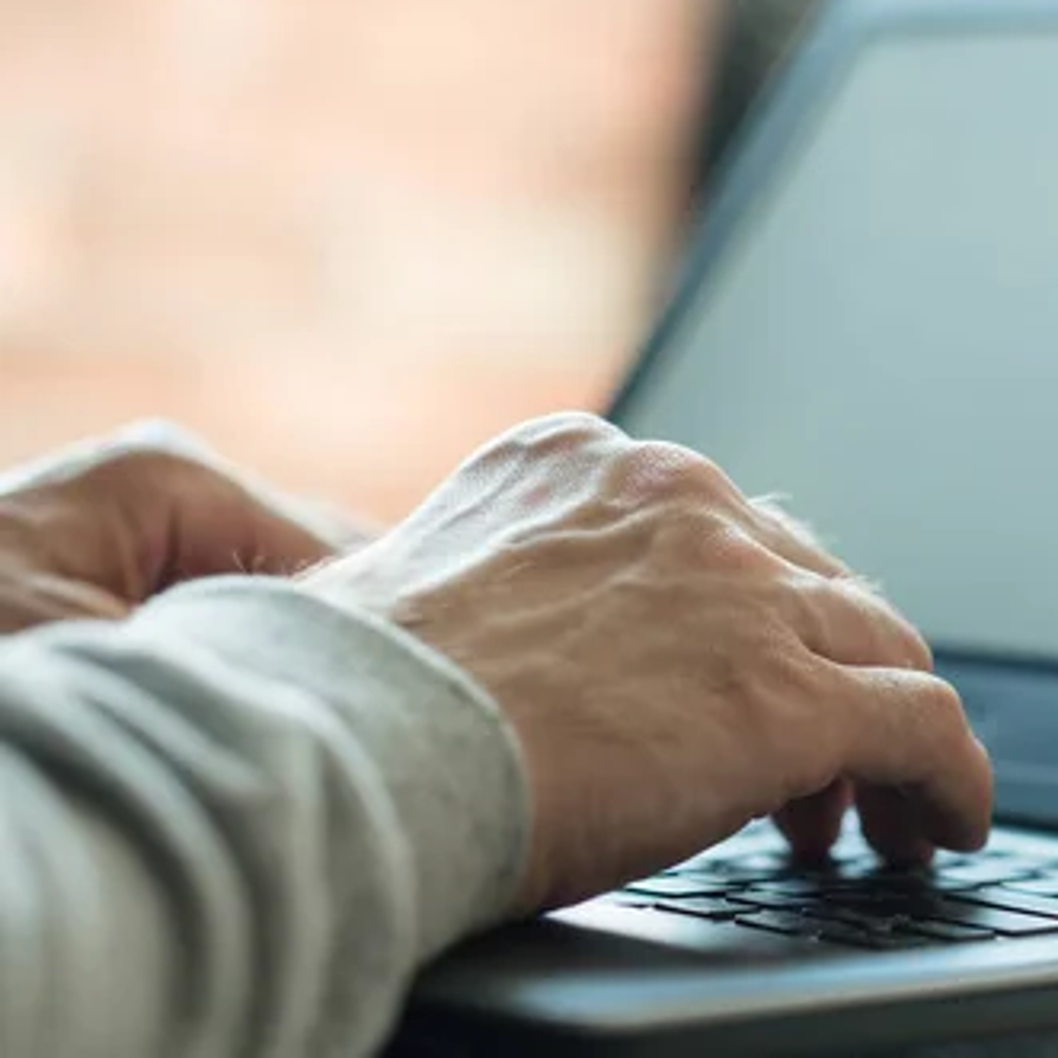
What is the Euclidean distance between the laptop keyboard located at column 957, row 899 and the keyboard key located at column 1053, row 909?
a: 1.1 in
b: 1.9 in
Answer: a
What is the depth value of the laptop keyboard located at column 957, row 899?
a: 33.1 in
b: 15.6 in
c: 70.1 in
Answer: a
